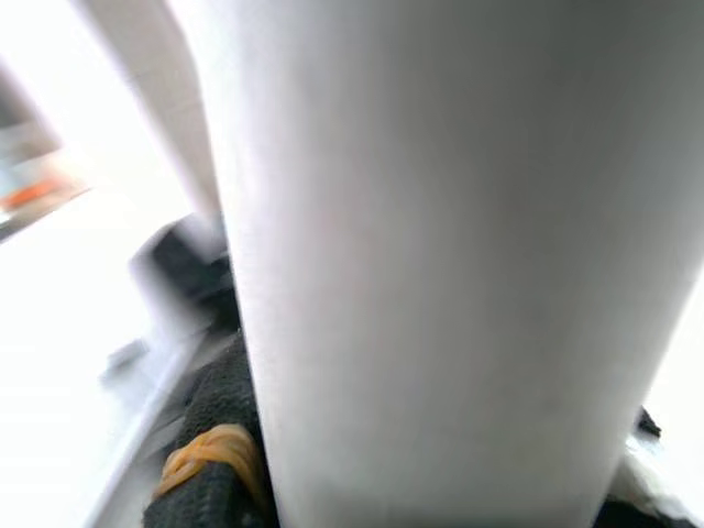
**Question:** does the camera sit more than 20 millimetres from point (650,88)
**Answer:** Yep.

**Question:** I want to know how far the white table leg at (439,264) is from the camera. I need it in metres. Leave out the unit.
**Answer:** 0.046

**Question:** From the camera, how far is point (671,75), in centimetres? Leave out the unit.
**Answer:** 4.1

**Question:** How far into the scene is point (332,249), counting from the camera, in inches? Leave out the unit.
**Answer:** 1.9

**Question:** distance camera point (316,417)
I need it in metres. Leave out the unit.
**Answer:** 0.060

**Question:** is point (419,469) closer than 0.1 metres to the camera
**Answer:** Yep.

